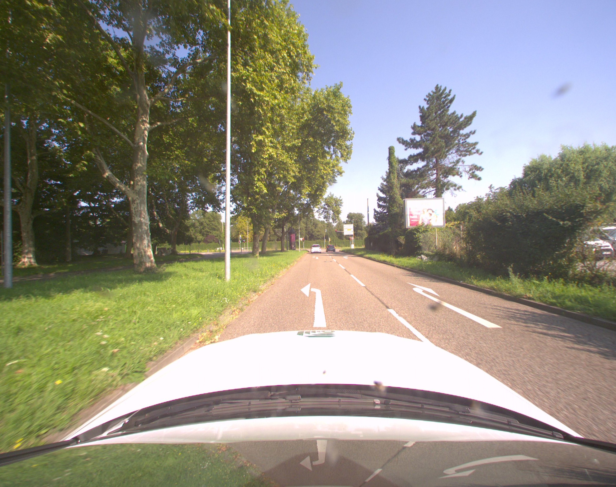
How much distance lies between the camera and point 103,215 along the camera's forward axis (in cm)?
3769

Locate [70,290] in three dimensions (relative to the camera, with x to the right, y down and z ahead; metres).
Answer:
(-6.35, 1.24, 6.37)

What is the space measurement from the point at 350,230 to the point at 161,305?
164ft

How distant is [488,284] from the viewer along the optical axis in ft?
23.3

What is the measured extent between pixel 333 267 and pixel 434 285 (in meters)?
7.40

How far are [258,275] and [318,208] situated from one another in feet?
118

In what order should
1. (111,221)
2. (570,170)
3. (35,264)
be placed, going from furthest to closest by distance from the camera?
(111,221)
(570,170)
(35,264)

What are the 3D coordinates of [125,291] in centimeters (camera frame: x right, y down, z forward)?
(-433, 114, 564)

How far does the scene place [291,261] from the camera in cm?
1823

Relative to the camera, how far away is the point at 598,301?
14.5 feet

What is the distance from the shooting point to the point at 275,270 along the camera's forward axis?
11.4 metres

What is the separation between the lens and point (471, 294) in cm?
652

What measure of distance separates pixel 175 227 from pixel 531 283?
142 ft

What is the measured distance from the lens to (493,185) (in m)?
31.3

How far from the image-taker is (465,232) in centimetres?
1135

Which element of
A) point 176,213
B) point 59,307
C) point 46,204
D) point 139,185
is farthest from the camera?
point 176,213

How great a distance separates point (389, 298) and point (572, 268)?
540 cm

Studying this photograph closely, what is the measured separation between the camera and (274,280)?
9354 millimetres

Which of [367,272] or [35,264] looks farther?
[35,264]

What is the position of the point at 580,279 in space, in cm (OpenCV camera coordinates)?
(750, 97, 620)

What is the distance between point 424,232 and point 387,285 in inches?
463

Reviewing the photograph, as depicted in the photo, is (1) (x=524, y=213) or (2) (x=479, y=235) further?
(2) (x=479, y=235)

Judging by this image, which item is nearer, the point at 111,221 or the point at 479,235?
the point at 479,235
